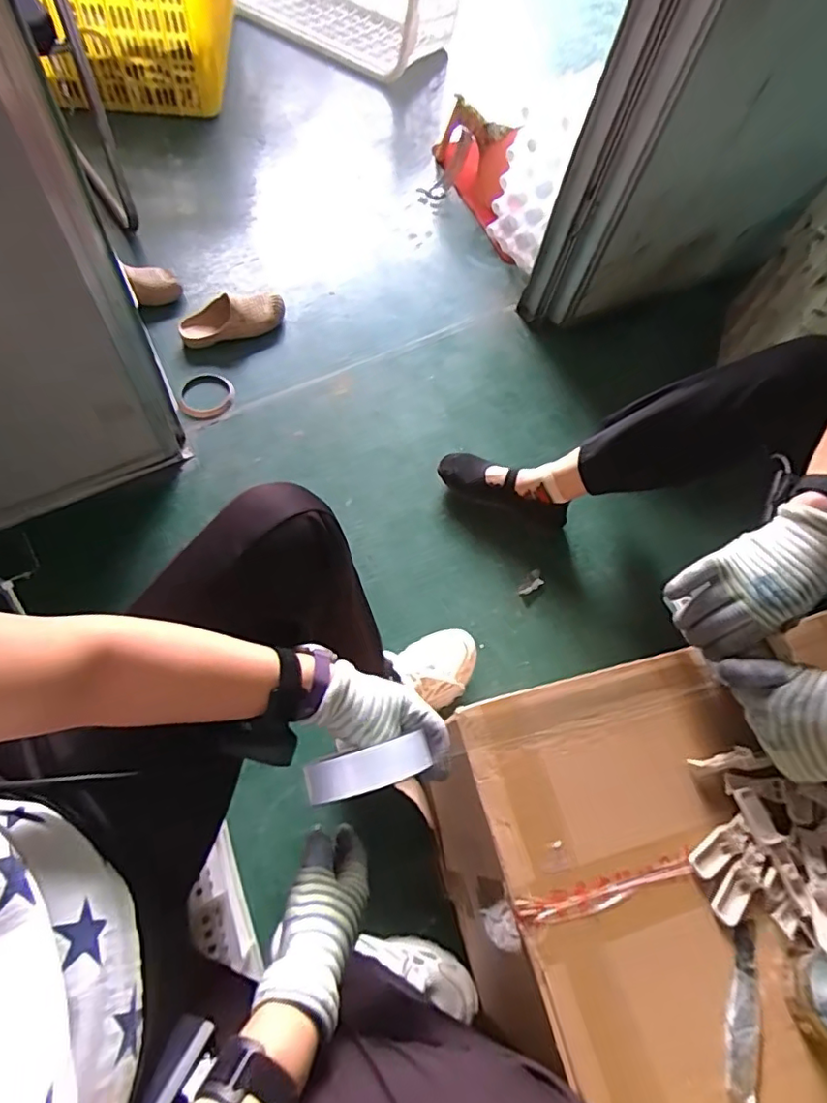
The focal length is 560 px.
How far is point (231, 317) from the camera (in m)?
1.223
